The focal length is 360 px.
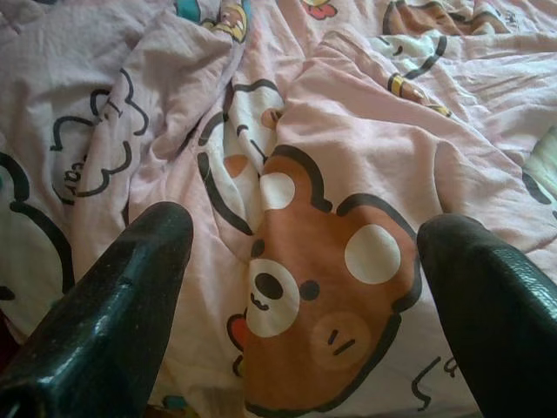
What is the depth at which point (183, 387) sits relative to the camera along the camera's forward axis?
315 mm

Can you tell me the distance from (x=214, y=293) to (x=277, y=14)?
359 mm

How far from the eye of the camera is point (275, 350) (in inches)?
10.35

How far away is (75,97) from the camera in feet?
0.947

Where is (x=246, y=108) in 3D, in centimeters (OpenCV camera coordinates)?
(-3.4, -10.3, 35.8)

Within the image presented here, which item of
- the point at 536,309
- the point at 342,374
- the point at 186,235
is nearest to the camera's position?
the point at 536,309

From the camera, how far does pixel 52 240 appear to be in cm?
29.4

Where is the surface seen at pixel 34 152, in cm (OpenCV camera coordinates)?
(-19.7, -4.5, 27.8)

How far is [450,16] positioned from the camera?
52.9cm

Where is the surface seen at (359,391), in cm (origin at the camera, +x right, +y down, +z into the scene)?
(6.1, 14.0, 26.5)

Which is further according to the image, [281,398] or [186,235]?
[281,398]

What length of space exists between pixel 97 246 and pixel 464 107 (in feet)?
1.317

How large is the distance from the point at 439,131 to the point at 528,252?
13.1cm

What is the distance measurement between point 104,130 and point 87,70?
5.5 cm

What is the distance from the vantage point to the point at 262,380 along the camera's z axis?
268 millimetres

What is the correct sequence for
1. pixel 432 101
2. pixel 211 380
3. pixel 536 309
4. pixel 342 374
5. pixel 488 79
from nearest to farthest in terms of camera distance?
1. pixel 536 309
2. pixel 342 374
3. pixel 211 380
4. pixel 432 101
5. pixel 488 79

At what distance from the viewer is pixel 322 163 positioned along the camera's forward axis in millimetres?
290

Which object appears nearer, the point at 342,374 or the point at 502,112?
the point at 342,374

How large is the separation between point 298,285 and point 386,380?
0.101 metres

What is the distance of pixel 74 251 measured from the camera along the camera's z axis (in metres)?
0.288

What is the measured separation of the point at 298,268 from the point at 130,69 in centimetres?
22.5

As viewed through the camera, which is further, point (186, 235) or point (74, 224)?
point (74, 224)

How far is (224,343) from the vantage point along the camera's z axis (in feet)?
0.918
